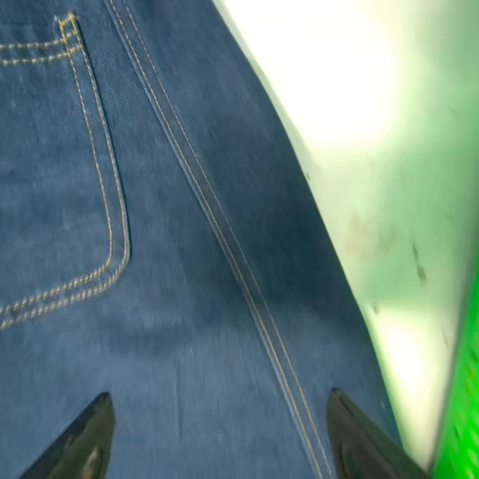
Operator: how should u move the fingers to reach the denim (side, height, depth)
Use centimetres.
Robot: left 6.8 centimeters, up 3.5 centimeters and forward 7.3 centimeters
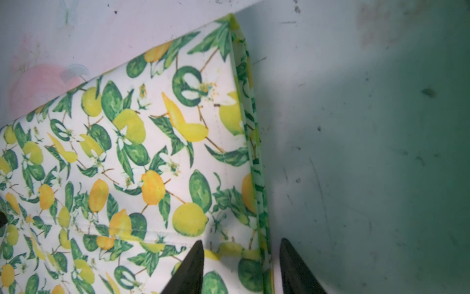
Operator: how should u move the fingers to reach the lemon skirt (side, height, depth)
Use centimetres.
Robot: left 7.1 centimeters, up 2.9 centimeters and forward 3.5 centimeters
